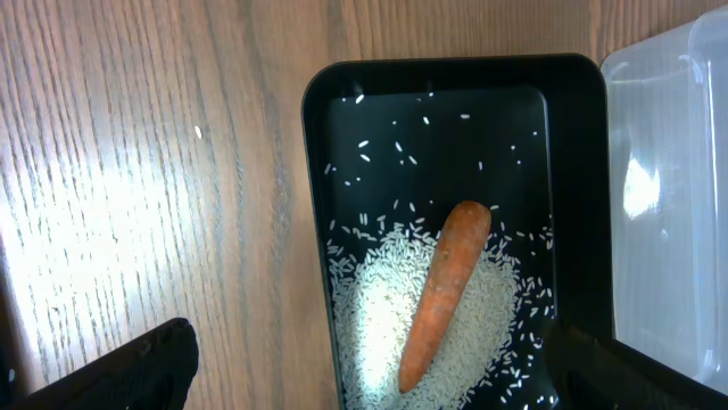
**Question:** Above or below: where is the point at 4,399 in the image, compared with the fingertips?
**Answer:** Below.

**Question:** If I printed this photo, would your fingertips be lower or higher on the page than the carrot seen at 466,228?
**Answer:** Lower.

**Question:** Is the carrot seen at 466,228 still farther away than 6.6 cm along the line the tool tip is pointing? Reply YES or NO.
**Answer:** YES.

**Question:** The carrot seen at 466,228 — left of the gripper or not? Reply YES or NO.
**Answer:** NO.

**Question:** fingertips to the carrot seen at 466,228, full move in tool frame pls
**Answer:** Right: 6.1 cm, then down: 3.8 cm, then forward: 12.3 cm.

